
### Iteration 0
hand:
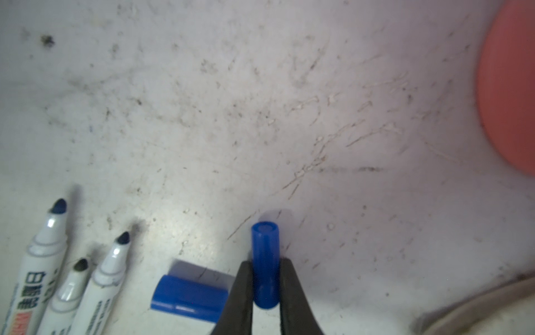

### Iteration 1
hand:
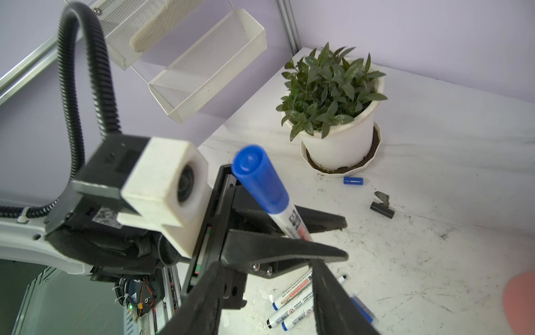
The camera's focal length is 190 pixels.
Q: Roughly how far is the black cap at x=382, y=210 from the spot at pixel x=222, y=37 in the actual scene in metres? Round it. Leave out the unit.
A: 0.58
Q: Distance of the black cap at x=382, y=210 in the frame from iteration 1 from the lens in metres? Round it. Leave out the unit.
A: 0.32
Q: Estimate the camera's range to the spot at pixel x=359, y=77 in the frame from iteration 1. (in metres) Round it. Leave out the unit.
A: 0.29
